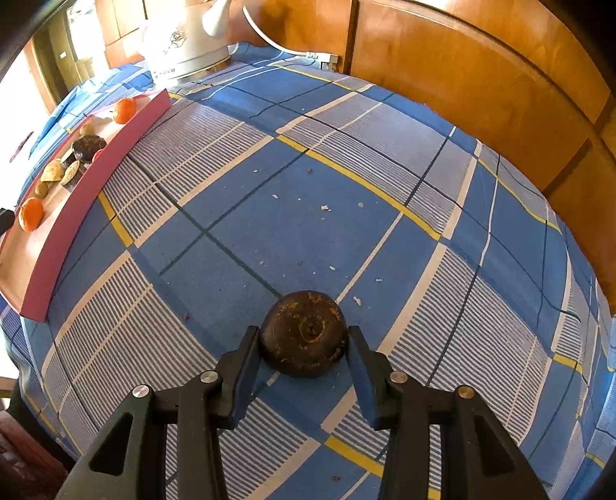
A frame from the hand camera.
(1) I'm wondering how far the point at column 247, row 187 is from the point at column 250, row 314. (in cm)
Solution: 9.4 cm
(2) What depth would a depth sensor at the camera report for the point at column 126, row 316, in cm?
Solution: 11.8 cm
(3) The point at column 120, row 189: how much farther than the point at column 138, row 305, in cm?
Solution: 3.6 cm
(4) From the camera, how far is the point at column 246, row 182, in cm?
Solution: 16.7 cm
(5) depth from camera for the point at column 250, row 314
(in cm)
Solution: 12.8 cm
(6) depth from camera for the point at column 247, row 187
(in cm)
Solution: 16.5 cm
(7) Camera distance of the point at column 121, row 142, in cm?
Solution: 16.3 cm
